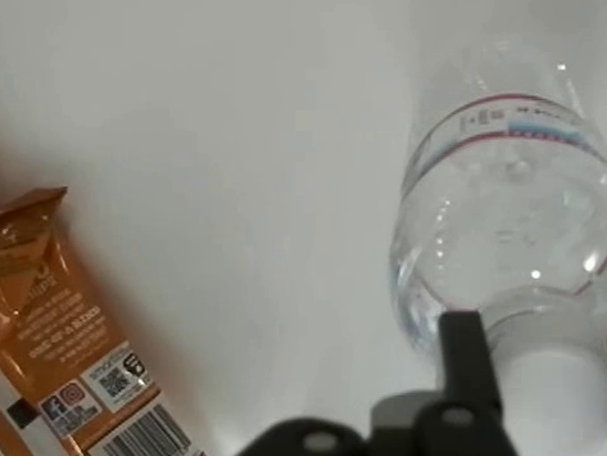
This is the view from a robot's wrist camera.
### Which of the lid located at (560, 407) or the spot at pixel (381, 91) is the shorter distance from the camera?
The lid located at (560, 407).

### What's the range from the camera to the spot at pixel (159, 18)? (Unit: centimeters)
I'd estimate 35.2 cm.

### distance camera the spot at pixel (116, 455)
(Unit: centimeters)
About 37.4 cm.

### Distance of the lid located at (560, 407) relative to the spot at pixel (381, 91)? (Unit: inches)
Straight line: 8.0 in.

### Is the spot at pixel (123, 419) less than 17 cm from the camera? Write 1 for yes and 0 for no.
0

